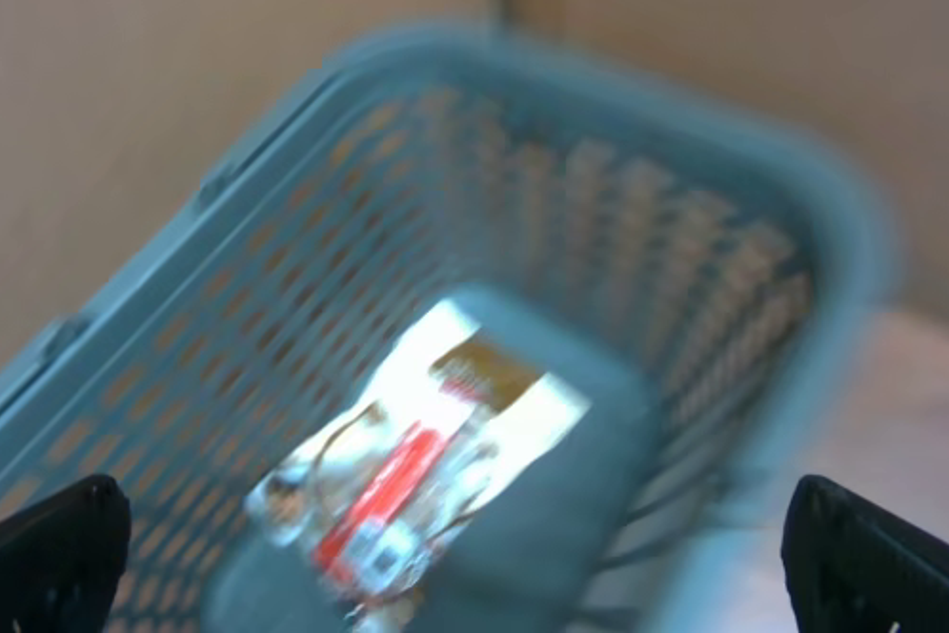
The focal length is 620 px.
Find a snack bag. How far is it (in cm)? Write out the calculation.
Location: (370, 498)
Opposite edges: (318, 569), (502, 352)
Span in the image = √((502 − 318)² + (569 − 352)²) = 285 px
Actual span ≈ 21.6 cm
Depth = focal length × actual span / span in the image = 620 × 21.6 / 285 = 47.0 cm
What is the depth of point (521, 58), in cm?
33.3
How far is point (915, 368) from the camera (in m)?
0.499
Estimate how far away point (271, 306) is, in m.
0.393
